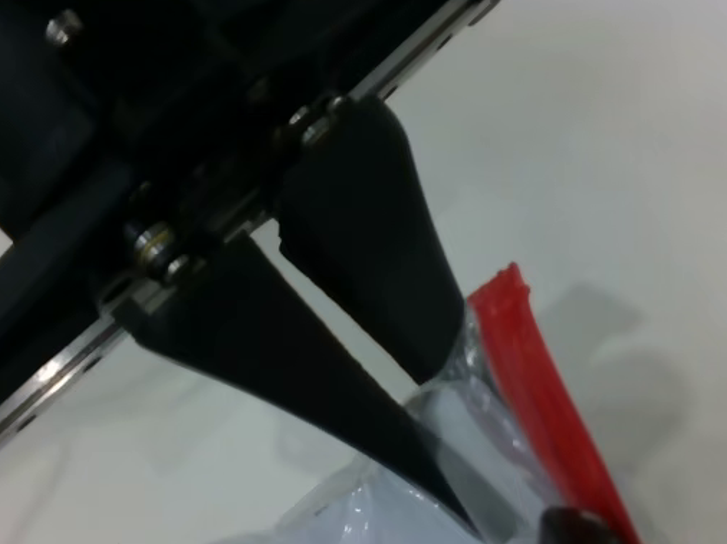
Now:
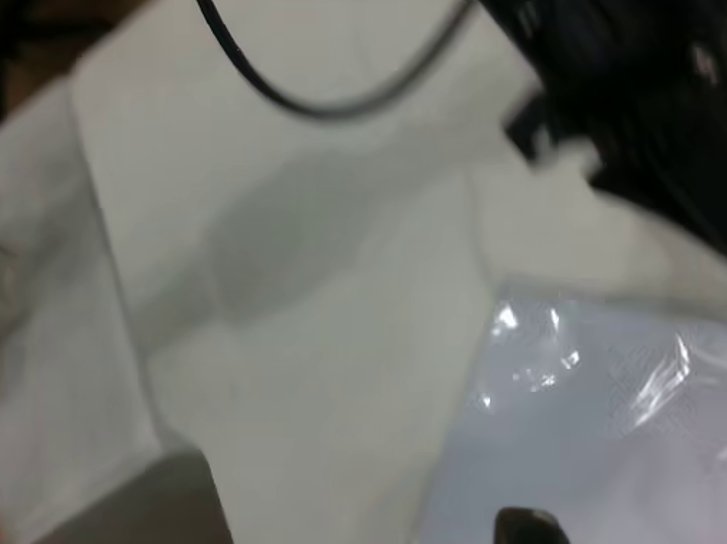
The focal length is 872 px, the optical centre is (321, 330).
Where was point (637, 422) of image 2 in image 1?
out of view
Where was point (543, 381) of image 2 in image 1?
out of view
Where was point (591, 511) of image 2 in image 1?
out of view
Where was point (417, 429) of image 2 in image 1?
out of view
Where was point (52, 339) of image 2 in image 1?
out of view
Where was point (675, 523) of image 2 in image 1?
out of view
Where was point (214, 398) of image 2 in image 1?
out of view
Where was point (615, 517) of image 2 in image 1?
out of view
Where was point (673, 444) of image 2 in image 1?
out of view
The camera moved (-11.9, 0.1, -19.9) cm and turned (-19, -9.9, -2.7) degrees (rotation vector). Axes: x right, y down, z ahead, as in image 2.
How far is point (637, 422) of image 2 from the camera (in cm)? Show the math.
In image 1: out of view, so can't triangulate
Estimated depth ≈ 43.8 cm
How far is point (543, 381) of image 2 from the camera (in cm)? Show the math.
In image 1: out of view, so can't triangulate
Estimated depth ≈ 47.0 cm
